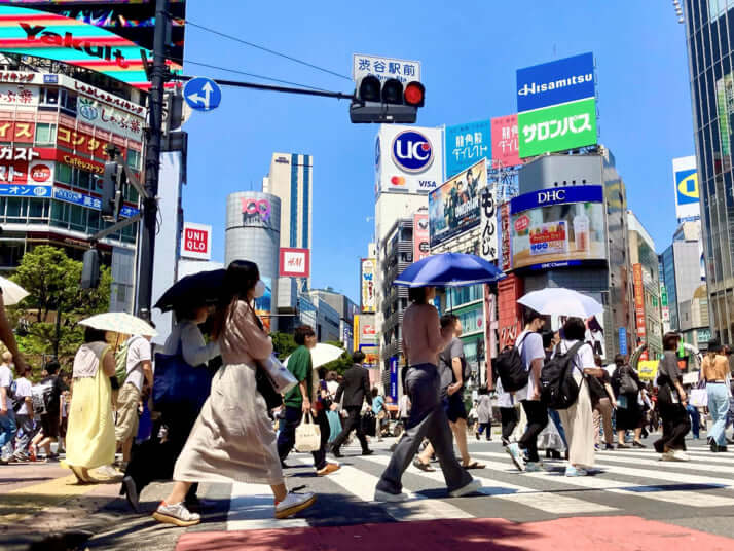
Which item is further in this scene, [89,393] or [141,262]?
[141,262]

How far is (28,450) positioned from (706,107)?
4597cm

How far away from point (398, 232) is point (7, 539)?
3002 inches

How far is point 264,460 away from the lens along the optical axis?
4.32 meters

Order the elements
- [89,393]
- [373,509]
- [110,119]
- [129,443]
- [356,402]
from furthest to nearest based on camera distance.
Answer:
[110,119] > [356,402] > [129,443] > [89,393] > [373,509]

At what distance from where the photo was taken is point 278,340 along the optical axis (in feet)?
255

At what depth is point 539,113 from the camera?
186 ft

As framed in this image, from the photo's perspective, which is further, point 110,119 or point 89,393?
point 110,119

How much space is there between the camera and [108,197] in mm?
9070

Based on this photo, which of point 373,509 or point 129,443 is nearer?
point 373,509

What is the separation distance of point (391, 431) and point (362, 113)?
832 inches

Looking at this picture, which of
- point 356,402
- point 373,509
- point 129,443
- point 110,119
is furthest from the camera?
point 110,119

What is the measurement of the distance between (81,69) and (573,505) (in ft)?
183

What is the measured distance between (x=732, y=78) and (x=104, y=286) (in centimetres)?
3854

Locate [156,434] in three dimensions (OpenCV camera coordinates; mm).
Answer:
(-1744, 1318, 5797)

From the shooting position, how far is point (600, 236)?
164 ft

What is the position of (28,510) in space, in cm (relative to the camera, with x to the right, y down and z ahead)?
(-252, 175, 520)

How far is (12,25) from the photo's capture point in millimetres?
51000

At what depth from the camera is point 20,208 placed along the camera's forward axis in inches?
1742

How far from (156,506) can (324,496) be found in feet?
4.41

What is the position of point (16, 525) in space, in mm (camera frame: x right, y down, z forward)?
(-2204, 1576, 4398)

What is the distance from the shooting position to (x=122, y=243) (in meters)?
48.4

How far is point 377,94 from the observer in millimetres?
8625
